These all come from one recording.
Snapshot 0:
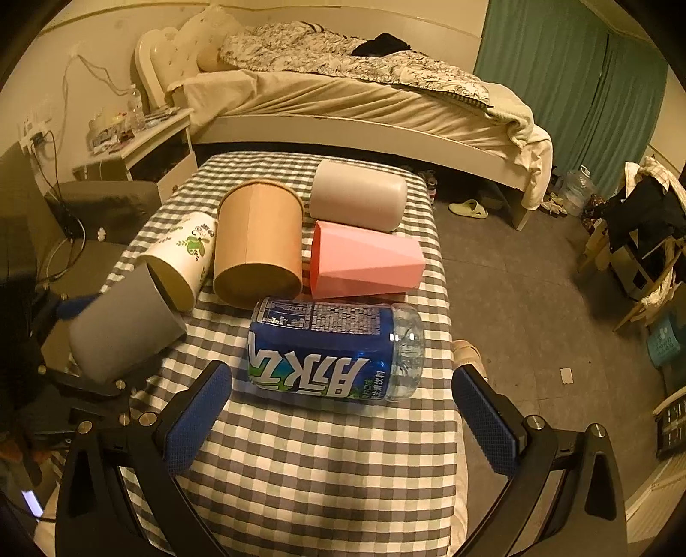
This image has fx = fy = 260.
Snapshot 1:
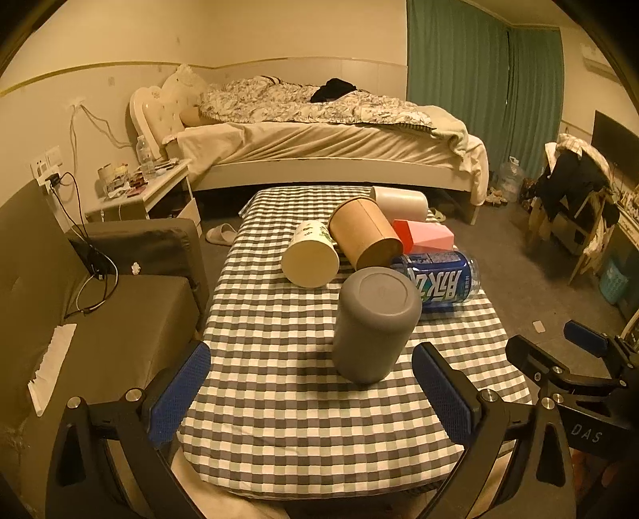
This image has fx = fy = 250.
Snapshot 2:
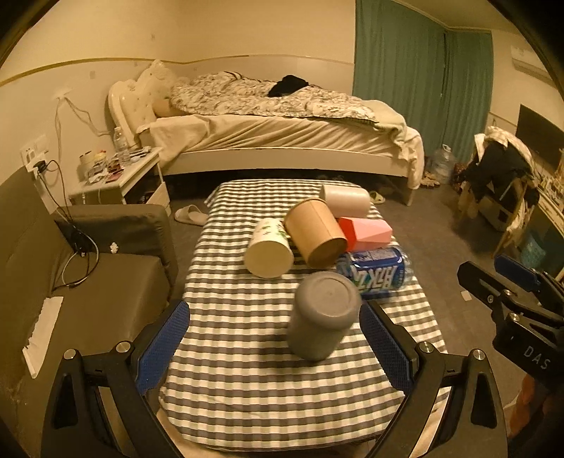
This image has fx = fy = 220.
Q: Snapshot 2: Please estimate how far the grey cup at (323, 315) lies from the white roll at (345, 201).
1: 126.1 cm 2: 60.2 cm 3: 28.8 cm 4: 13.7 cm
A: 3
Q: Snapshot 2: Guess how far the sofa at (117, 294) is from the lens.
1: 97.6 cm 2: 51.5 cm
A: 2
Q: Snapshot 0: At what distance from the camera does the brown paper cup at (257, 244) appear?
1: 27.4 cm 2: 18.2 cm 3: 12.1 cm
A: 2
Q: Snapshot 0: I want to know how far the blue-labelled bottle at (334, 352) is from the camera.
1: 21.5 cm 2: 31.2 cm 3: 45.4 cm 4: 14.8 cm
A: 4
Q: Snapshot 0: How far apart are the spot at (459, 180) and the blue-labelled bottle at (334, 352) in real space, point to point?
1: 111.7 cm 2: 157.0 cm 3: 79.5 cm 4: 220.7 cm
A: 2
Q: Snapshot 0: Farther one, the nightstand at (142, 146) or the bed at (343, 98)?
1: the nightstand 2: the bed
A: 2
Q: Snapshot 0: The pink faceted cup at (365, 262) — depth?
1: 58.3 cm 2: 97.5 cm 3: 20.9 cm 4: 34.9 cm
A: 3
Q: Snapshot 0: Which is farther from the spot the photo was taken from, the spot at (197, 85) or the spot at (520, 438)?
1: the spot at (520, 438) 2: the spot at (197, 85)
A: 2
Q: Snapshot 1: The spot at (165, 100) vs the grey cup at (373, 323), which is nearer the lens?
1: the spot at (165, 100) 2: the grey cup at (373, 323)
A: 2
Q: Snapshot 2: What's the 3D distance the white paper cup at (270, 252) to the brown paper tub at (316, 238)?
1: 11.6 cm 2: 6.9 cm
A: 2
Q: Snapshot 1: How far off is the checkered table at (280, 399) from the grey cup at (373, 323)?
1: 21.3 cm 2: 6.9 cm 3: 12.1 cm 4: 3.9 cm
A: 3
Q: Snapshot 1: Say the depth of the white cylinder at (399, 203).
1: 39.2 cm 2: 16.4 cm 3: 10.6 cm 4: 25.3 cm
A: 1
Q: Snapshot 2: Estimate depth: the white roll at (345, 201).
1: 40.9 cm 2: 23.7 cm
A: 1
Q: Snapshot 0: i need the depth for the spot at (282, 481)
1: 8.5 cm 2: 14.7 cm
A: 2
